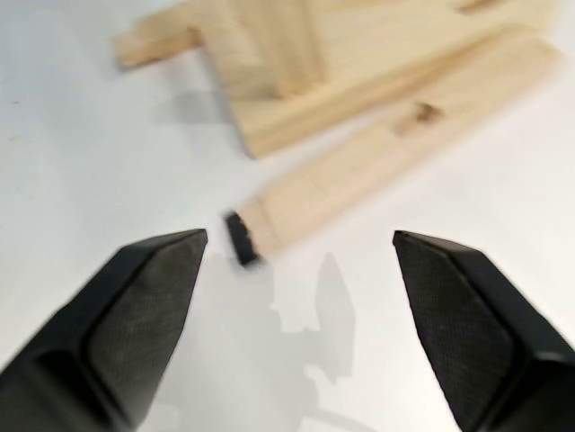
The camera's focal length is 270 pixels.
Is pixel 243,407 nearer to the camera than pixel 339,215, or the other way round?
Pixel 243,407
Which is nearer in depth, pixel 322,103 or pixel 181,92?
Pixel 322,103
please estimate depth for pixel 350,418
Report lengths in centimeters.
Approx. 13.1cm
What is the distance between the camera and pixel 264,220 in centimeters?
Approx. 16.3cm
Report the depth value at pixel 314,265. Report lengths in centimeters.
Approx. 16.3cm
